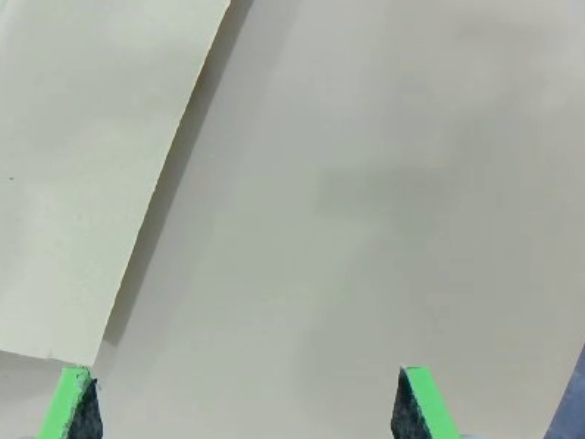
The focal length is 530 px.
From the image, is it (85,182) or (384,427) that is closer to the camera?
(85,182)

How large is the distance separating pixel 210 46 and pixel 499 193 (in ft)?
0.715

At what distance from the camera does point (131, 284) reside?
0.340 meters

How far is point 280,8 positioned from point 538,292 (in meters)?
0.273

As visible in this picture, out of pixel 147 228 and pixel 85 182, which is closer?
pixel 85 182

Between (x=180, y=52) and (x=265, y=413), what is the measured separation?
0.795 ft

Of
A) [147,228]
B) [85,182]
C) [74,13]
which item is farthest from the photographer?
[147,228]

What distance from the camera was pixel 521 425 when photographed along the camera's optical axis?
1.165ft

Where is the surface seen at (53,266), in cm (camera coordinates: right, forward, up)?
(-13.9, 28.5, -2.6)

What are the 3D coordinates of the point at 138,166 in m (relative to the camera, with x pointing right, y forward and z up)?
(-0.090, 0.303, 0.032)

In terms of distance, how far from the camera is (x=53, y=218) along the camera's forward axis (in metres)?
0.280

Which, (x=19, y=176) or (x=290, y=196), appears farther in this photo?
(x=290, y=196)

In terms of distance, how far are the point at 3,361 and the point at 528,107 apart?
42.4 cm

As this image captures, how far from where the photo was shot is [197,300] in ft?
1.124

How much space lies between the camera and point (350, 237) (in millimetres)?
348

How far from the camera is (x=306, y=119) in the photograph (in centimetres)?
34.7

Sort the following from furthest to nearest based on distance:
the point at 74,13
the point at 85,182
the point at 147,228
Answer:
1. the point at 147,228
2. the point at 85,182
3. the point at 74,13

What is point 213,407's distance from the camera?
13.53 inches

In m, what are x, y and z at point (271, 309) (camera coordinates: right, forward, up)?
(-0.014, 0.345, -0.059)

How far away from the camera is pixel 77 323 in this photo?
0.986 ft

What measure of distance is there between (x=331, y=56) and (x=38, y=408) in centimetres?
32.5

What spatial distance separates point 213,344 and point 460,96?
24.1cm

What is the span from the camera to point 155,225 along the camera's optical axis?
0.341 m
